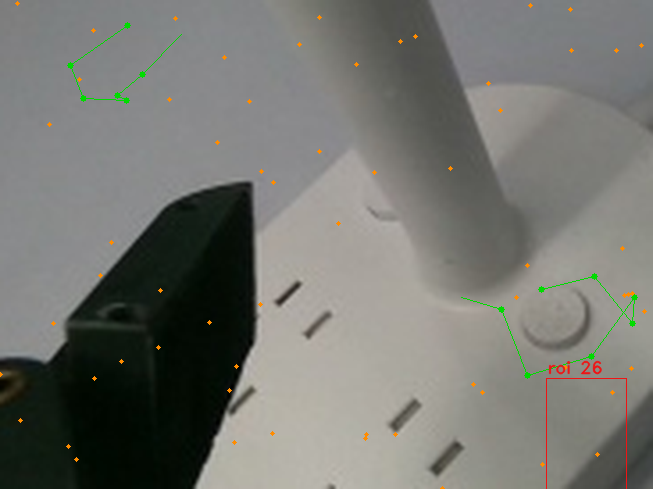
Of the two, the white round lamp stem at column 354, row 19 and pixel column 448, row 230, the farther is pixel column 448, row 230.
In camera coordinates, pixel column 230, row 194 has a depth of 9.5 cm.
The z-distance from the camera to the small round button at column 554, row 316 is 16.2 cm.
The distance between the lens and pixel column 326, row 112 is 26.0 cm.
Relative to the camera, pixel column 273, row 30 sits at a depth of 29.2 cm.
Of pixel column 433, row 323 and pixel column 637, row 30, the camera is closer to pixel column 433, row 323.
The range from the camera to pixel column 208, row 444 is 8.6 cm.
